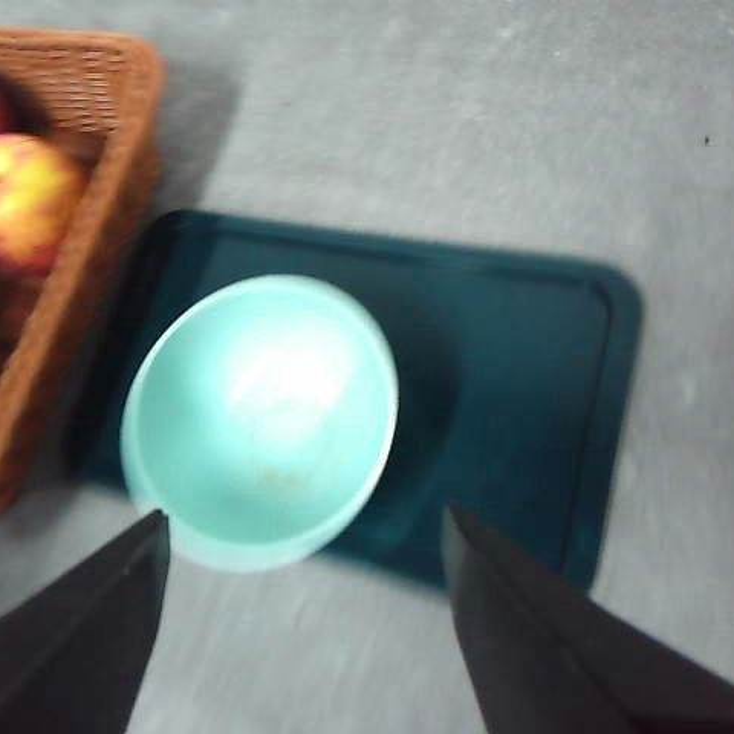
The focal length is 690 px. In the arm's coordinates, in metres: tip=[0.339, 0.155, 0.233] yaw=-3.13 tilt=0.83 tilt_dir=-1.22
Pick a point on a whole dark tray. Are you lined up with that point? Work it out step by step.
Whole dark tray: pixel (505, 415)
Spot straight below the gripper: (461, 605)
Gap right in the image ≈ 0.028 m
Gap up in the image ≈ 0.082 m
Image right, in the arm's axes = (cos(yaw), sin(yaw)) = (cos(-3.13), sin(-3.13)) = (-1.000, -0.012)
Image up, in the arm's axes = (-sin(yaw), cos(yaw)) = (0.012, -1.000)
Move = gap right × image right + gap up × image up = 0.028 × (-1.000, -0.012) + 0.082 × (0.012, -1.000) = (-0.027, -0.082) m
New position = tip + move = (0.339, 0.155) + (-0.027, -0.082) = (0.312, 0.073) m
Length of the move = √((-0.027)² + (-0.082)²) = 0.086 m
Lined up (within 0.02 m)? 0.086 ≥ 0.02, so no
